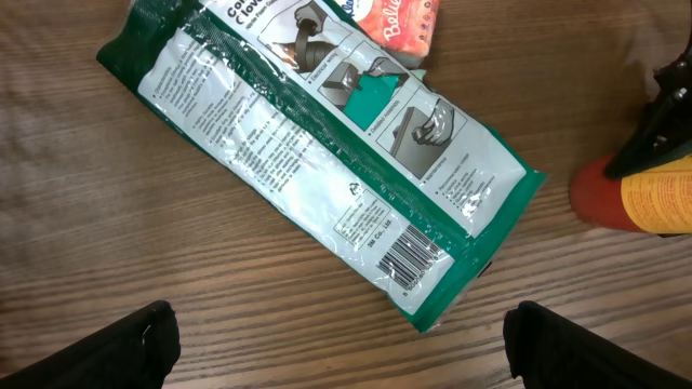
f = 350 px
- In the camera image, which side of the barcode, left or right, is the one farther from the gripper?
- Right
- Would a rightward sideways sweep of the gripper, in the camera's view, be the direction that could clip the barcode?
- Yes
